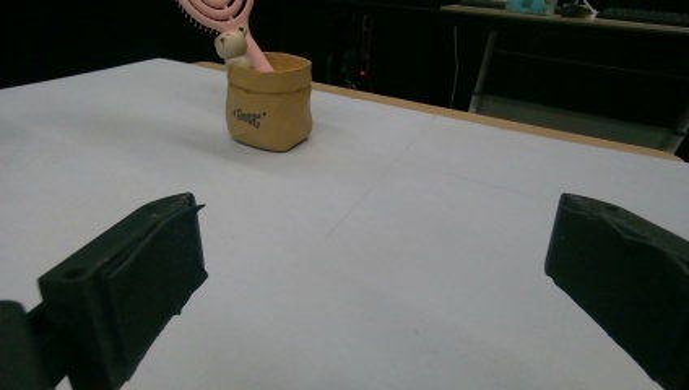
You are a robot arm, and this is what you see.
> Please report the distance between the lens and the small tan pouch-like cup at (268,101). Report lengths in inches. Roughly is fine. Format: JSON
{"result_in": 12}
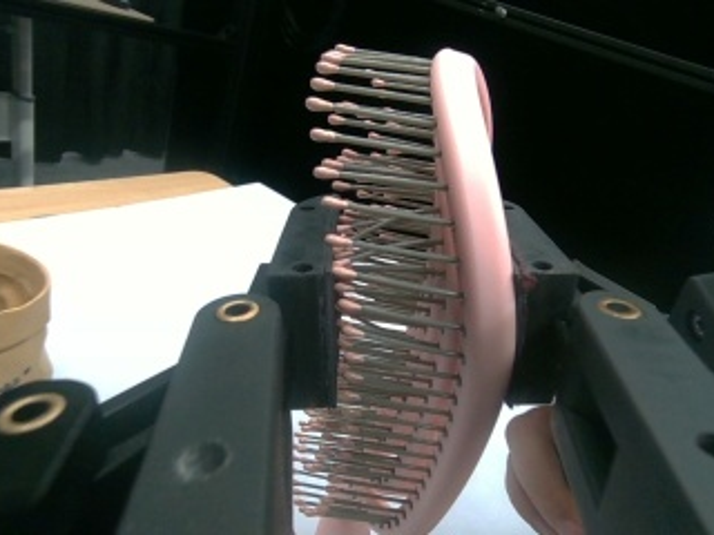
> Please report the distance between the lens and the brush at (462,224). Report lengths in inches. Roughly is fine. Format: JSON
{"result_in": 3}
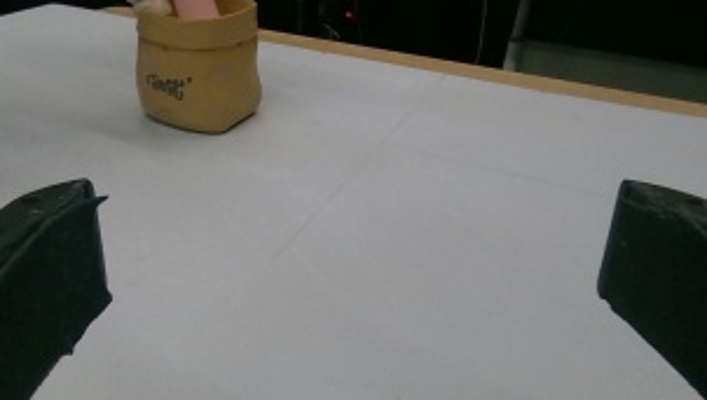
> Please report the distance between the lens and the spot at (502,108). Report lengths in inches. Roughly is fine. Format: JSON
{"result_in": 15}
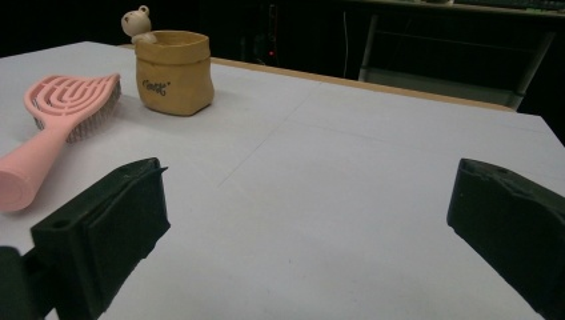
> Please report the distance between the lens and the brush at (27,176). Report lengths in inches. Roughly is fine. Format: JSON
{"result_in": 7}
